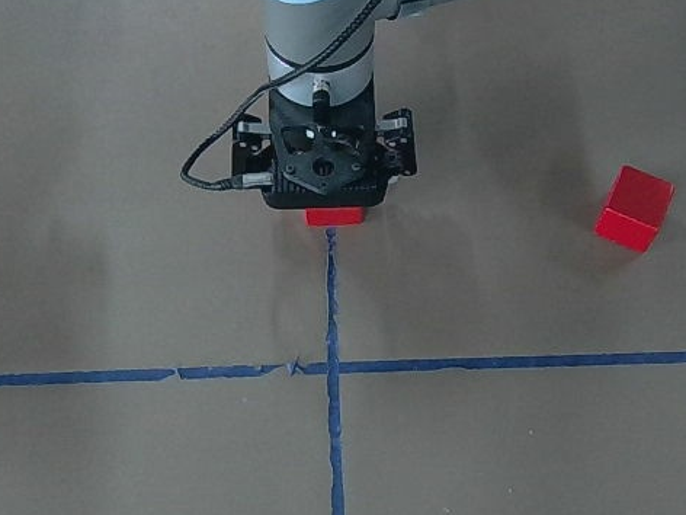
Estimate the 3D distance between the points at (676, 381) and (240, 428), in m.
0.365
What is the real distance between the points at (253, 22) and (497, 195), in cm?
29.4
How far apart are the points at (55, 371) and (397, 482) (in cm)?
29.3
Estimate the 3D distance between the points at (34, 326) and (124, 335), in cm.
7.6
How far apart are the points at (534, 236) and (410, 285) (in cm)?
12.1
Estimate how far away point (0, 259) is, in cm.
86.0
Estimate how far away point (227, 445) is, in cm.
80.8
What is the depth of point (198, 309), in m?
0.852
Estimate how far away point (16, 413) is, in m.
0.812
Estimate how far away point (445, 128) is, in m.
0.932
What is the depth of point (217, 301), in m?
0.855
